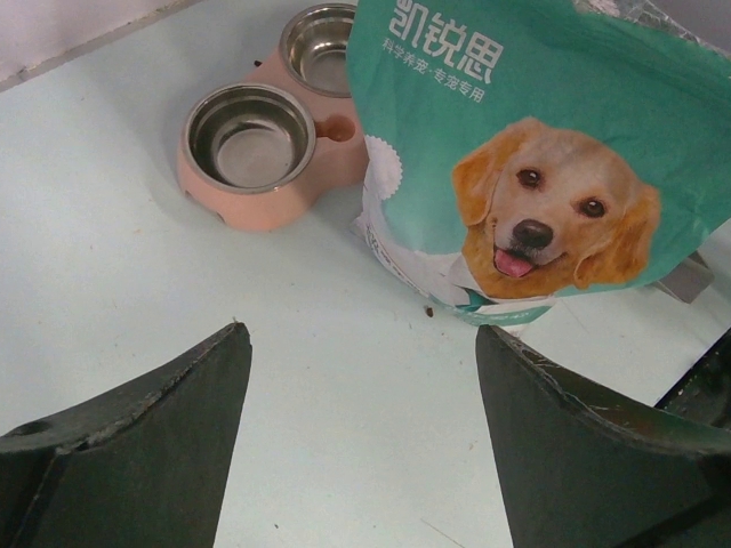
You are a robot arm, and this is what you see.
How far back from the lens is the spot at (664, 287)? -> 52.7 centimetres
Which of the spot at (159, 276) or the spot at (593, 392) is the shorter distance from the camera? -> the spot at (593, 392)
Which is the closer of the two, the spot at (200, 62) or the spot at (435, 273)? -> the spot at (435, 273)
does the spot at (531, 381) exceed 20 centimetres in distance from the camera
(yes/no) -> no
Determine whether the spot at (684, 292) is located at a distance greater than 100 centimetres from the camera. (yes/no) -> no
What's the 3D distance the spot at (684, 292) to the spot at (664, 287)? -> 2.1 centimetres
